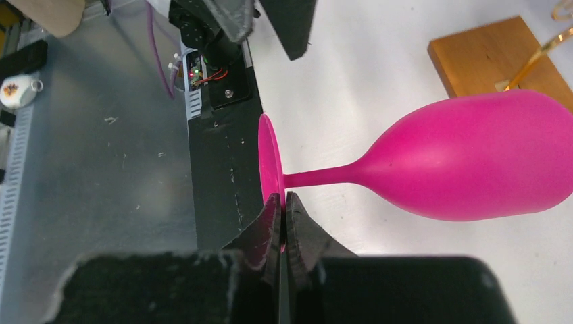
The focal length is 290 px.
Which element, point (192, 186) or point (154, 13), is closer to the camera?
point (192, 186)

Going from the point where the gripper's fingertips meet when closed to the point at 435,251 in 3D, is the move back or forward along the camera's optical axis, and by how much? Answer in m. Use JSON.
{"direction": "forward", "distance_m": 0.186}

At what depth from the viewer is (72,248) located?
1.476ft

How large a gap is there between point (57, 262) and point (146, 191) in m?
0.175

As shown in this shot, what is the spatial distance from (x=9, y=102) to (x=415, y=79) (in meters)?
0.755

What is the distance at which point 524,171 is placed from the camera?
14.0cm

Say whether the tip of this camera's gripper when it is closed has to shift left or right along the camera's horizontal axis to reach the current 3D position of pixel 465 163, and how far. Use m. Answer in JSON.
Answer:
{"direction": "right", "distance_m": 0.091}

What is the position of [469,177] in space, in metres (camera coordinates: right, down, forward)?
(0.092, 0.006, 0.146)

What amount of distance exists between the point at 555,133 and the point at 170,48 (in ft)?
1.896

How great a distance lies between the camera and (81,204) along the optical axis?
0.475 meters

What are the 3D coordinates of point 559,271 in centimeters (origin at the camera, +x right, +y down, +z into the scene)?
(28.4, 11.1, 30.3)

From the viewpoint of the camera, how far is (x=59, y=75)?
0.605m

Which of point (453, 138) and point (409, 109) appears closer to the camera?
point (453, 138)

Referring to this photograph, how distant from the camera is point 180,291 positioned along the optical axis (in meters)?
0.031

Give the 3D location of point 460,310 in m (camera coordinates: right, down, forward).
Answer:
(0.018, 0.015, 0.029)

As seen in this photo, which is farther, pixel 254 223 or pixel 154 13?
pixel 154 13

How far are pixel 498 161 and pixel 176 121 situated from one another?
18.08 inches

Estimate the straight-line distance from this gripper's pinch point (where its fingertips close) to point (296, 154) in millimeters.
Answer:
270

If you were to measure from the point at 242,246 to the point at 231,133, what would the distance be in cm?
38.7

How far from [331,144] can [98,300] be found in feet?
1.285

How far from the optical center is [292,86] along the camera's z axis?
0.460 meters

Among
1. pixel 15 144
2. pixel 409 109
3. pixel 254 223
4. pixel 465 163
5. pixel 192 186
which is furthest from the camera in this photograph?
pixel 15 144

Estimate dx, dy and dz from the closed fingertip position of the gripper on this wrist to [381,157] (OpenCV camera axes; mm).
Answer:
(54, -22, 13)

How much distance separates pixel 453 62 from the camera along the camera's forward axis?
0.392 metres

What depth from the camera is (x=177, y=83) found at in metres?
0.518

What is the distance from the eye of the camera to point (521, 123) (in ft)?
0.478

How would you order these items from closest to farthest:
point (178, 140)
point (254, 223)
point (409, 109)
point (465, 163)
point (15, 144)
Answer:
point (254, 223)
point (465, 163)
point (409, 109)
point (178, 140)
point (15, 144)
